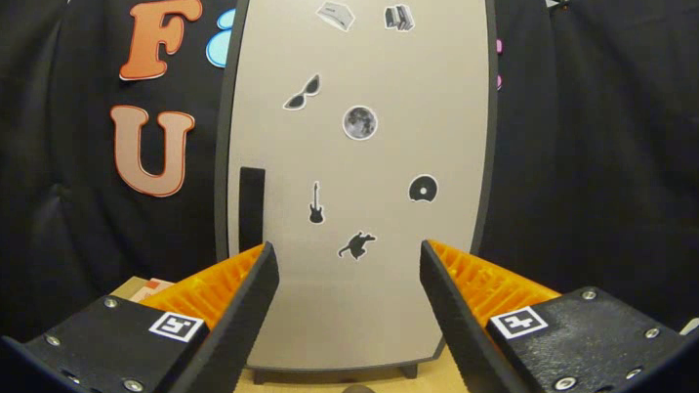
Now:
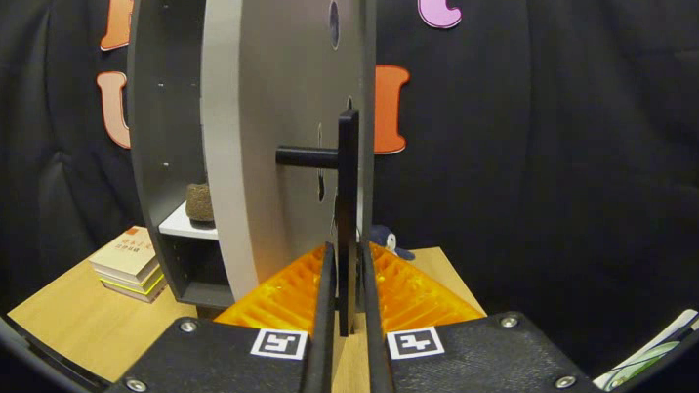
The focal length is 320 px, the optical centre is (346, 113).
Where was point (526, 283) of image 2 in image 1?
hidden
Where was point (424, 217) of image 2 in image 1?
hidden
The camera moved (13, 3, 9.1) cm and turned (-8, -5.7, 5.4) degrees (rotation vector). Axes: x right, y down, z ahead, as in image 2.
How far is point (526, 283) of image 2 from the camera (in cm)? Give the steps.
In image 1: hidden, so can't triangulate
Estimated depth: about 93.5 cm
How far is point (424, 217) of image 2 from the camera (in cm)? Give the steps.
In image 1: hidden, so can't triangulate
Estimated depth: about 99.1 cm
